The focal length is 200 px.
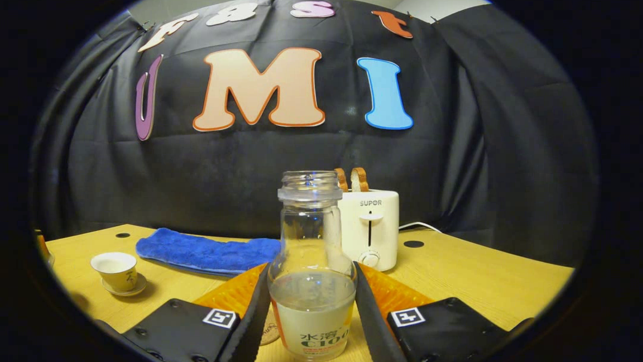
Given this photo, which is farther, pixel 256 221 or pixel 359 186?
pixel 256 221

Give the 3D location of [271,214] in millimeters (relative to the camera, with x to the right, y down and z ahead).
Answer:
(-141, 108, 521)

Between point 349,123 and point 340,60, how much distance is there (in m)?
0.26

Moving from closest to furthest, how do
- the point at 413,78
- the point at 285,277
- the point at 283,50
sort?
the point at 285,277
the point at 283,50
the point at 413,78

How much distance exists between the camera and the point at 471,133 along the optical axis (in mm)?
552

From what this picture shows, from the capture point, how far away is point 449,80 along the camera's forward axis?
54.8cm

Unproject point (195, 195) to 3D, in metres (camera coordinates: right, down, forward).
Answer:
(-0.373, 0.047, 0.475)

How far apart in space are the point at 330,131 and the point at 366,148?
0.11 m

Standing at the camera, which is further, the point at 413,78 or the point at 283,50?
the point at 413,78

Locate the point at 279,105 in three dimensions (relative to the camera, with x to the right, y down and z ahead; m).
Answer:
(-0.113, -0.235, 0.473)

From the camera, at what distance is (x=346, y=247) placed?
0.31 meters

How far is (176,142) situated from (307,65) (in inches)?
18.75

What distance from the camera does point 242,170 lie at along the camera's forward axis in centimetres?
48.7

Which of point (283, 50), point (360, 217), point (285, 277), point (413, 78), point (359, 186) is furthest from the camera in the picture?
point (413, 78)

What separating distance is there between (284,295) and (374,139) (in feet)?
1.67

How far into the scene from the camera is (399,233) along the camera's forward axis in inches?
22.36

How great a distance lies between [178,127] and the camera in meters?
0.44

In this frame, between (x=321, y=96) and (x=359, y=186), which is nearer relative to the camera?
(x=359, y=186)

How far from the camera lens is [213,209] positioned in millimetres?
492

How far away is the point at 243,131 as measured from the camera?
0.47 meters

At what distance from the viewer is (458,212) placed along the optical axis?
0.59m

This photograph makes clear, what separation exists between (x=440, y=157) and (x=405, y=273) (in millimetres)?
458

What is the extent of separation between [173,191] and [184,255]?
29.8 cm
